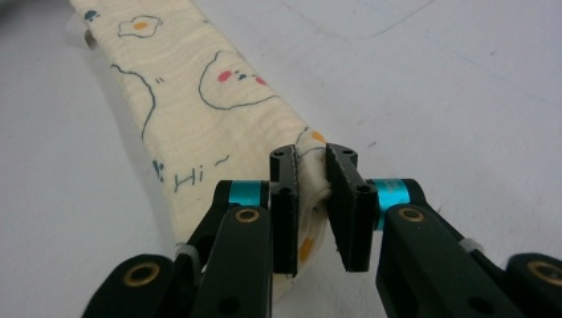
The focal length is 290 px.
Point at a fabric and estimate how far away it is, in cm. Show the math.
Position in the image: (214, 118)
Edge pixels: (148, 152), (277, 95)
Size in the image = √((277 − 148)² + (152 − 95)²) = 141 px
Physical size ≈ 6.6 cm
Distance = focal length × physical size / size in the image = 290 × 6.6 / 141 = 13.6 cm
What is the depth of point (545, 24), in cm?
15.8
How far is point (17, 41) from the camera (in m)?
0.269
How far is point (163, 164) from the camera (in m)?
0.126
